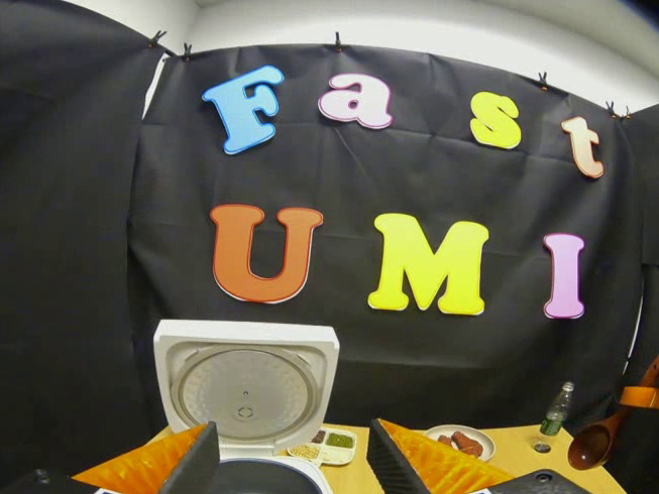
(1) what's the real distance the small bottle near 552,411 to the divided condiment dish near 323,444
Solution: Approximately 65.8cm.
(2) what's the real distance the point at 293,478 to the point at 101,229
Solution: Approximately 87.4cm.
(3) what's the real distance the point at 314,55 to the point at 158,430
Solution: Approximately 163.7cm.
(4) what's the real distance the point at 229,363 to the point at 66,395
Solution: Approximately 69.9cm.
(5) Is the point at 314,55 nearer to the point the photo was taken from than the small bottle near 552,411?
Solution: No.
(6) Relative to the camera, is the point at 289,479 nearer than the divided condiment dish near 323,444?
Solution: Yes.
(7) From where this photo was taken, how far away is the point at 293,478?
Solution: Approximately 37.6cm.
(8) Find the distance between the point at 229,363 and the camera.
Solution: Approximately 38.2cm.
